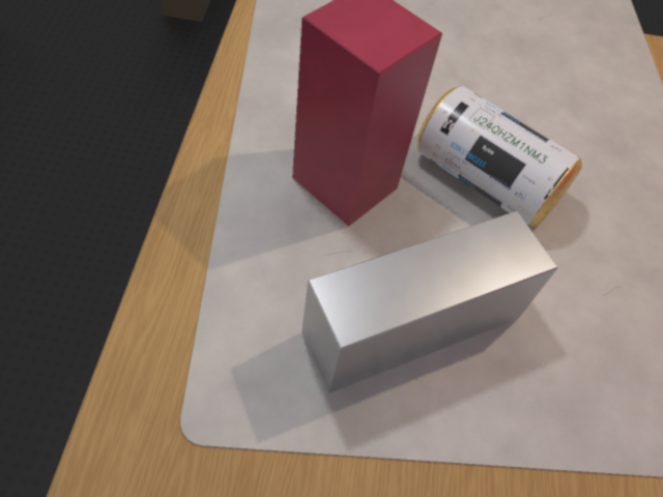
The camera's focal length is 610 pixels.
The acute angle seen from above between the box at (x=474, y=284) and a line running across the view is 24 deg.
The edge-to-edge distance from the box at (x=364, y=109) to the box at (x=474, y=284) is 0.073 m.
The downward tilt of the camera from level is 57 deg.
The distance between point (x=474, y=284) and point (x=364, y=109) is 0.133 m.
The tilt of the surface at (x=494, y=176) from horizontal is 71 deg.
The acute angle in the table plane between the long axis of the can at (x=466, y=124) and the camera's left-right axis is 41 deg.
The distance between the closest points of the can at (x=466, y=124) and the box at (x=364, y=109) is 0.029 m.
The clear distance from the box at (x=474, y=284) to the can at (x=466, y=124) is 0.043 m.
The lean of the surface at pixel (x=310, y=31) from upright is 0 deg.
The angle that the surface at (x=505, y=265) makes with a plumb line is 90 deg.
